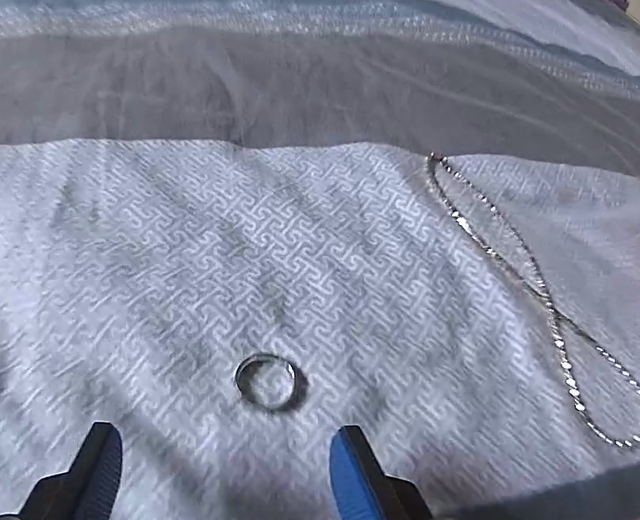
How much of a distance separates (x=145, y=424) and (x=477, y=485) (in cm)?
11.3

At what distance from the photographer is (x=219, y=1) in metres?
0.373

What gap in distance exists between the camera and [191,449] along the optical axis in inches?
5.39

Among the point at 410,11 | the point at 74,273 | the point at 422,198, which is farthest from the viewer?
the point at 410,11

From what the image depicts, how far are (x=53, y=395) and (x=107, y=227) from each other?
2.97 inches

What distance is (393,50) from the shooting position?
1.140ft

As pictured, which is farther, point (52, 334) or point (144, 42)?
point (144, 42)

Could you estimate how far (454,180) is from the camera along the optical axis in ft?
0.819

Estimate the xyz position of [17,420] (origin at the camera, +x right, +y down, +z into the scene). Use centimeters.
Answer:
(-9.4, 5.0, 12.6)

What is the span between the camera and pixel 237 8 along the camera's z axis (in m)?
0.366

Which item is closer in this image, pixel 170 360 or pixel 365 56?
pixel 170 360

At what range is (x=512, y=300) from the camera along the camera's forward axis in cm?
20.3

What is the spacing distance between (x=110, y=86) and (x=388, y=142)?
0.535ft

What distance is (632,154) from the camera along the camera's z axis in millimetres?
342

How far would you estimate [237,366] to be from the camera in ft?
0.516

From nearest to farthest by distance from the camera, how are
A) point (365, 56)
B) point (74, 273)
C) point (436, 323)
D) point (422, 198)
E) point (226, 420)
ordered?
point (226, 420)
point (74, 273)
point (436, 323)
point (422, 198)
point (365, 56)

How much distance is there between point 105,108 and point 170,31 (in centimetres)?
11.8

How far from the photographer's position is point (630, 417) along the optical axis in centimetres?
17.7

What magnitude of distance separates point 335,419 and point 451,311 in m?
0.069

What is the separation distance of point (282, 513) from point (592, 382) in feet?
0.470

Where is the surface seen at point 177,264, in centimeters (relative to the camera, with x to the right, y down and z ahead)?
(-5.4, 0.1, 17.9)

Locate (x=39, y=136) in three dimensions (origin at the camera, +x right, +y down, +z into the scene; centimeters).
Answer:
(-14.0, -6.7, 21.6)

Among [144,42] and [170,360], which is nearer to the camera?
[170,360]
